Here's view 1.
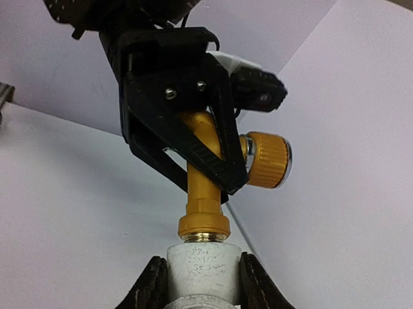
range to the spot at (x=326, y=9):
63 centimetres
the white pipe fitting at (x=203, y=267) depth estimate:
9 centimetres
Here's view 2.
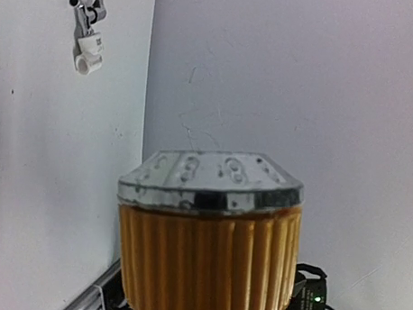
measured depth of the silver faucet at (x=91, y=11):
42 centimetres
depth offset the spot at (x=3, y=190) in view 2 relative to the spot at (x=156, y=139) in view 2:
-49 centimetres
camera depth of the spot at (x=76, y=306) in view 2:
47 centimetres
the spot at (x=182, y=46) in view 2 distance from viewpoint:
77 centimetres
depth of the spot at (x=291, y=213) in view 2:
6 centimetres
